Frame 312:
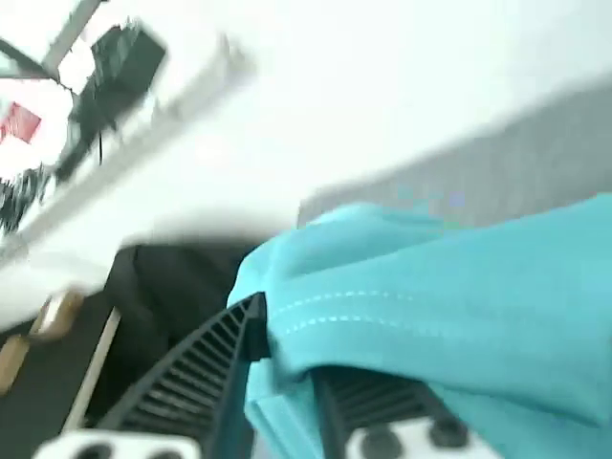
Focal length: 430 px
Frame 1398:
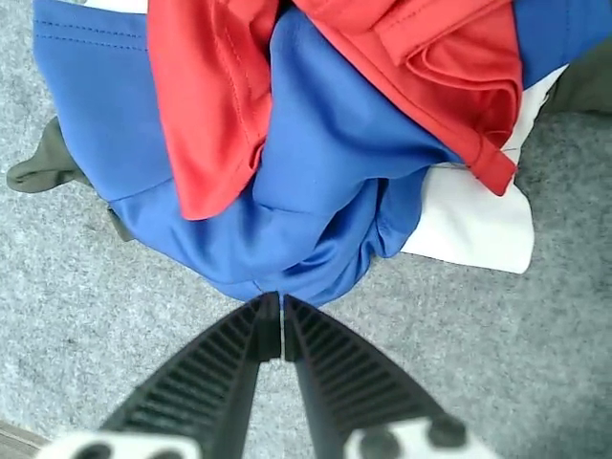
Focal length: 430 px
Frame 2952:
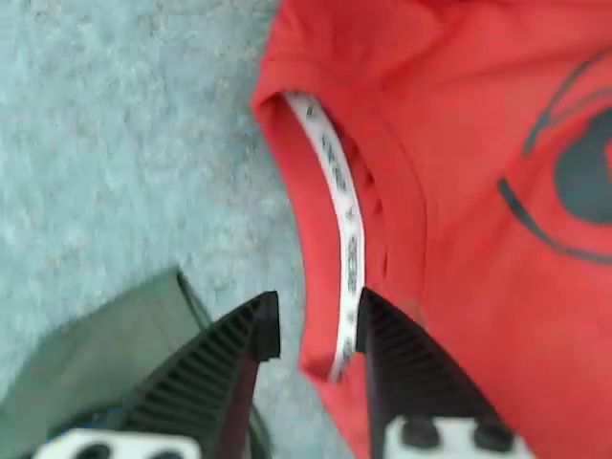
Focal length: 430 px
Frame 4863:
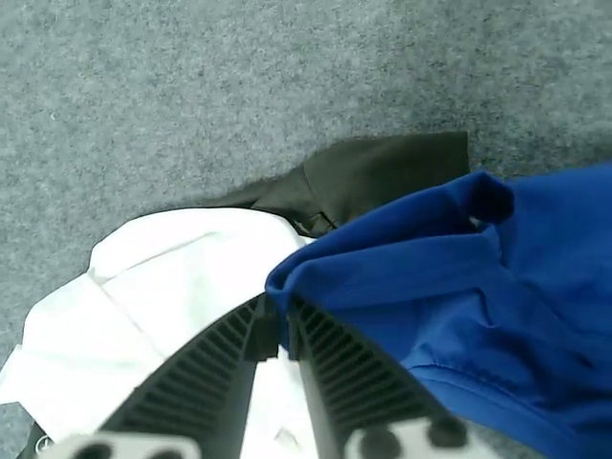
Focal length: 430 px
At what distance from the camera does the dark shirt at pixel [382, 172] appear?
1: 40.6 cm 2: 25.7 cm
2
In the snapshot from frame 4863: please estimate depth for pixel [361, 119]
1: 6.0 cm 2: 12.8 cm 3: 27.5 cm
3
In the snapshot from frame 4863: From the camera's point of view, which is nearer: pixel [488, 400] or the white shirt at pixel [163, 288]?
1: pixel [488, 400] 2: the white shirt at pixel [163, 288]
1
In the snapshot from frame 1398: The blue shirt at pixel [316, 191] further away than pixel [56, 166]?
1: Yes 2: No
2
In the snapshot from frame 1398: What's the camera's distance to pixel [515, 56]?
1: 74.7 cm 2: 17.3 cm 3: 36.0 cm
2
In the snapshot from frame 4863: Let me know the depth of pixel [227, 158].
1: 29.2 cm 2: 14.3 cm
1
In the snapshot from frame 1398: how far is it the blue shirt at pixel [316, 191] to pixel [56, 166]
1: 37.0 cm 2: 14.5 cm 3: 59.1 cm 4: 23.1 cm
2
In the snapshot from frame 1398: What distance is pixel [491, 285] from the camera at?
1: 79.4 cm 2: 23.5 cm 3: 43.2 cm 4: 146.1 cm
2
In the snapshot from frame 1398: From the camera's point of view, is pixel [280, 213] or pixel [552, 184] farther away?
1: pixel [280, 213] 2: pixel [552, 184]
2
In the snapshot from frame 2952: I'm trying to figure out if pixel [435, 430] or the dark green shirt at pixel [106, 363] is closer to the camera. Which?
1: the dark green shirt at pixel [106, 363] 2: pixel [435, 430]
2
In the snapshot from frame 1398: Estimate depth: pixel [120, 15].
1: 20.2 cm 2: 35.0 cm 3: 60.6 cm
1
